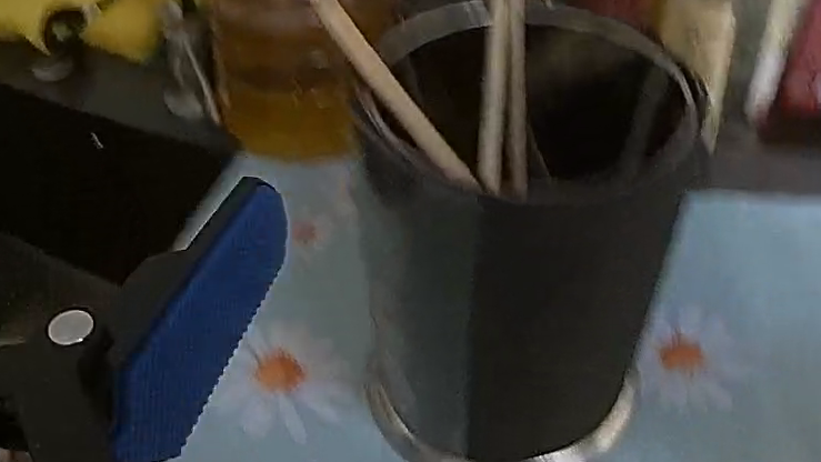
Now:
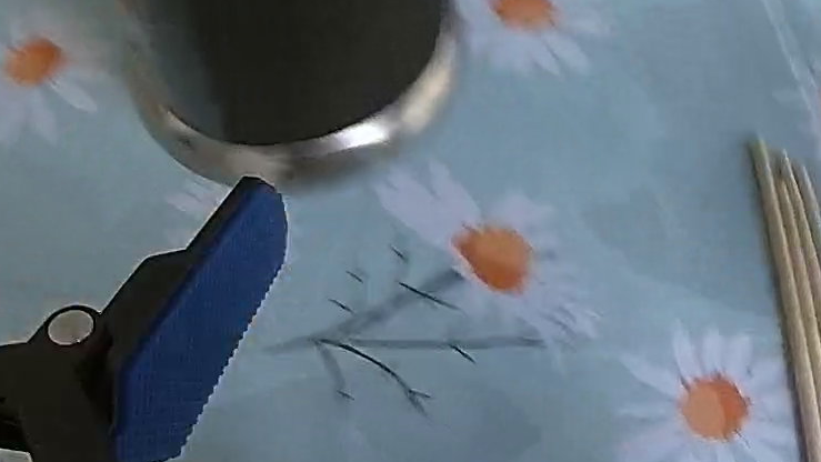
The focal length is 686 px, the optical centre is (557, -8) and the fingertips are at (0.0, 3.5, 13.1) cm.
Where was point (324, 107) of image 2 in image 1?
[543, 442]
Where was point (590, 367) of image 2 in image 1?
out of view
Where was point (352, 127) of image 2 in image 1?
[558, 451]
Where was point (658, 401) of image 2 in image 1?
out of view
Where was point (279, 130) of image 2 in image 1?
[505, 450]
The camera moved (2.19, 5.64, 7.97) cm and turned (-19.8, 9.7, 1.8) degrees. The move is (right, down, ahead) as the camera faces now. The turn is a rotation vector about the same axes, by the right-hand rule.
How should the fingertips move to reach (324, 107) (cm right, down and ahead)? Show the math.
Same point in image 1: (543, 442)
Lens distortion: too large to triangulate
Depth ~ 18.4 cm
Right of the camera ~ -6.6 cm
Down from the camera ~ 3.2 cm
From the fingertips = (right, down, depth) - fingertips = (-6.6, 3.2, 18.4) - (0.0, 3.5, 13.1) = (-6.6, -0.3, 5.3) cm
Between the fingers? no
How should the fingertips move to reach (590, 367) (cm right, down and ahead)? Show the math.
Same point in image 1: out of view, so can't triangulate
Depth ~ 16.3 cm
Right of the camera ~ 0.9 cm
Down from the camera ~ 10.0 cm
From the fingertips = (right, down, depth) - fingertips = (0.9, 10.0, 16.3) - (0.0, 3.5, 13.1) = (0.9, 6.5, 3.2) cm
Between the fingers? no
